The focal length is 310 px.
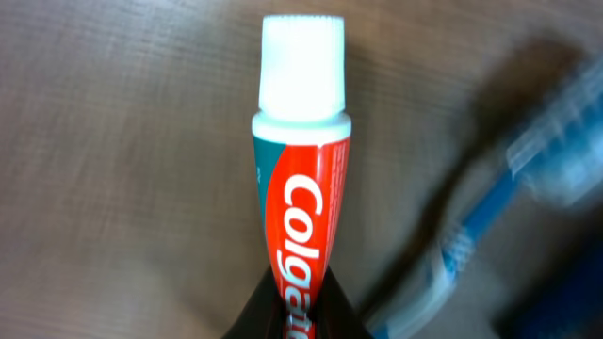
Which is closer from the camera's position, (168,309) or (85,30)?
(85,30)

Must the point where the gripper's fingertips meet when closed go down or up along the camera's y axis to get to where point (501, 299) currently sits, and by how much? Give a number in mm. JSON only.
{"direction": "down", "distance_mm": 21}

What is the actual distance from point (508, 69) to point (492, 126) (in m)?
0.017

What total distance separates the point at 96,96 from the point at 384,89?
0.276 feet

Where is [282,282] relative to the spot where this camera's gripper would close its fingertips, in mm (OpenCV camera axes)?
(-4, -7, -24)

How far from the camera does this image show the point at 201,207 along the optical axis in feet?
0.349

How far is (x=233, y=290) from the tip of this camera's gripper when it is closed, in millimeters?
43

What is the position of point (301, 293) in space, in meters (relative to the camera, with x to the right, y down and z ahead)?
(-0.001, 0.029, 0.071)

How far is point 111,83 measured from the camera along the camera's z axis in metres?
0.087

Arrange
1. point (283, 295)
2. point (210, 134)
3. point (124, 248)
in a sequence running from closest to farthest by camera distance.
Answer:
point (283, 295)
point (210, 134)
point (124, 248)

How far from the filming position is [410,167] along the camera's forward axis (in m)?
0.099

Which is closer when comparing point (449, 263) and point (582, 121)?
point (582, 121)

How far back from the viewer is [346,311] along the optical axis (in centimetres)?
6.5

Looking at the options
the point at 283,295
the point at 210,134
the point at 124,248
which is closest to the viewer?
the point at 283,295

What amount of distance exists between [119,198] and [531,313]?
0.163m

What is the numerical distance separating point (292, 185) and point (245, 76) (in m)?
0.040

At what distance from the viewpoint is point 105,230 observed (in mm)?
111

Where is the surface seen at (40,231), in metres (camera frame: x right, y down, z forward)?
(-0.097, 0.022, 0.111)

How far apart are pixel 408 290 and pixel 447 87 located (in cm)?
7.5

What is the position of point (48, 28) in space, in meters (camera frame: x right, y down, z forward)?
(-0.068, -0.038, 0.081)

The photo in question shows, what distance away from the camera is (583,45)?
0.082 m

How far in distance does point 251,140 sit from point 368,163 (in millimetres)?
38

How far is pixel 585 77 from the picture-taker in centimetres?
8.3

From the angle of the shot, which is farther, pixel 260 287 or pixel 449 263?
pixel 449 263

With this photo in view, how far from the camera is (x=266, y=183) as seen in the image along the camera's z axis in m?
0.067

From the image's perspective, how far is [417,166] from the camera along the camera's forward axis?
0.099 m

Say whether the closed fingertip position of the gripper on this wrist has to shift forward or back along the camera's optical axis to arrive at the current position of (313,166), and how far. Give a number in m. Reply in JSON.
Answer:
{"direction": "back", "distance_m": 0.032}
